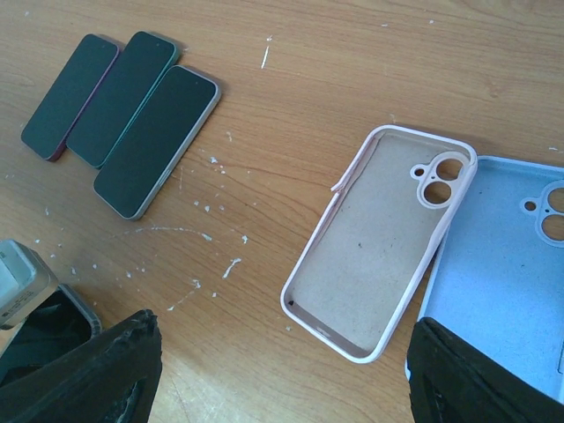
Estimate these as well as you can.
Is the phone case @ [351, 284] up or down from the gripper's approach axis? down
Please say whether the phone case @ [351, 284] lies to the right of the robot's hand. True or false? True.
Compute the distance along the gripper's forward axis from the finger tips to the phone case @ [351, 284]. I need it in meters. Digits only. 0.111
